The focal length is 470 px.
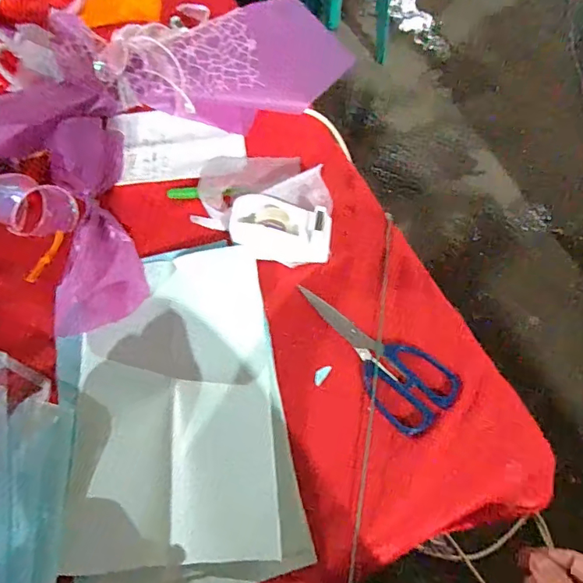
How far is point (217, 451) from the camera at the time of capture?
404 millimetres

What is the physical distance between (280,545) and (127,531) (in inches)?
4.99

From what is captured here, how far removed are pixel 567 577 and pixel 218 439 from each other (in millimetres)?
299

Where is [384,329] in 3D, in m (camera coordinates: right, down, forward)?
(0.091, 0.037, 0.464)

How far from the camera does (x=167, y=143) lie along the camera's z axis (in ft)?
1.93

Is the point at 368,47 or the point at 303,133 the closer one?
the point at 303,133

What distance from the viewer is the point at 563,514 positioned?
92.6 centimetres

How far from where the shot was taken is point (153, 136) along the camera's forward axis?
59.2 cm

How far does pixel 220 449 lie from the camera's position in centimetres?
40.4

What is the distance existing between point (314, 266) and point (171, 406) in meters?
0.20

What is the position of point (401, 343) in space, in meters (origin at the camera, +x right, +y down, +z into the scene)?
(0.105, 0.050, 0.456)

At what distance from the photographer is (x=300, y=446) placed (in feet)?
1.35

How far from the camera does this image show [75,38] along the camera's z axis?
0.54m

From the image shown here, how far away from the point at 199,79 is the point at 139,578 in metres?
0.51

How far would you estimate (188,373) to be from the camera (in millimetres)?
448

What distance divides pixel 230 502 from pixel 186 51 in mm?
488

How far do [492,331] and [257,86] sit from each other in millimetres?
893

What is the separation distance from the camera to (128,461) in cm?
41.0

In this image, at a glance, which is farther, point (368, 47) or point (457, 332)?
point (368, 47)

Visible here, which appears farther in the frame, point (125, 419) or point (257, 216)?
point (257, 216)

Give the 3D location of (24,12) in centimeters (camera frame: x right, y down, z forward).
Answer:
(-35.0, -36.5, 62.0)

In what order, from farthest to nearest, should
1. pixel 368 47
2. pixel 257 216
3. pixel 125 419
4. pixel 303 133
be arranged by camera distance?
pixel 368 47
pixel 303 133
pixel 257 216
pixel 125 419

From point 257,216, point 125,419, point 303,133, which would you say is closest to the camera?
point 125,419
